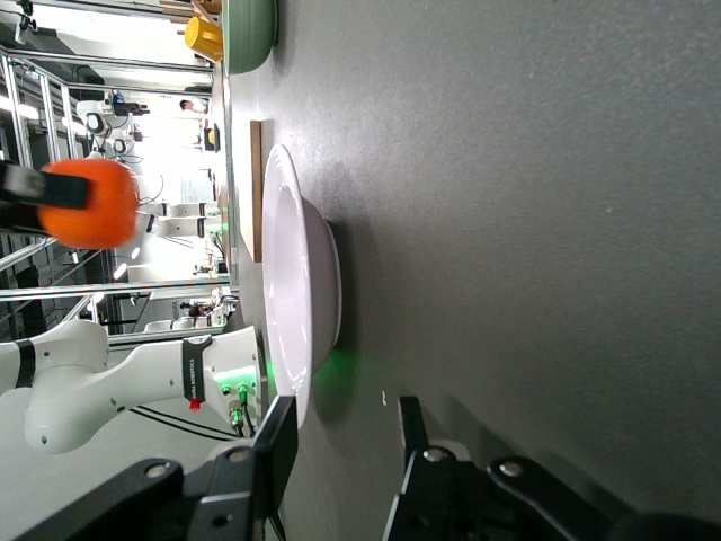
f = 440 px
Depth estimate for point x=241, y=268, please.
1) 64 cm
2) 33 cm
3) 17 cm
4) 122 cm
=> 4
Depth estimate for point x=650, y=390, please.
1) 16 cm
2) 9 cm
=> 2
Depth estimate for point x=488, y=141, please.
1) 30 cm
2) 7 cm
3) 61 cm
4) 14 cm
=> 4
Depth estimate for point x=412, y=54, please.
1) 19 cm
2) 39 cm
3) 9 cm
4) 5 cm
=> 1
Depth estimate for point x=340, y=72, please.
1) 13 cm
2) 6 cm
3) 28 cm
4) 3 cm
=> 3
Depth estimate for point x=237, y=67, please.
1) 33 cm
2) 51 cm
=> 2
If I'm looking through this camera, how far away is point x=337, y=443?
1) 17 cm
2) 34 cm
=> 2
